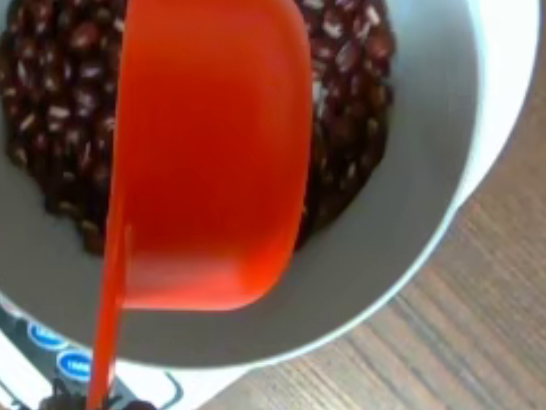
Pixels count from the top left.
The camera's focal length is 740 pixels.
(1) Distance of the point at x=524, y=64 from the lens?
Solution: That's 19.3 centimeters.
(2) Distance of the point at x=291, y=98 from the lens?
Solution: That's 10.4 centimeters.
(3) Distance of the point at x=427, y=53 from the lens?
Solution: That's 17.3 centimeters.
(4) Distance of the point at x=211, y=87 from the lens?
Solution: That's 10.1 centimeters.
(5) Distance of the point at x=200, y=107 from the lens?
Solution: That's 10.0 centimeters.
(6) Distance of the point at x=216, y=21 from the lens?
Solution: That's 10.5 centimeters.
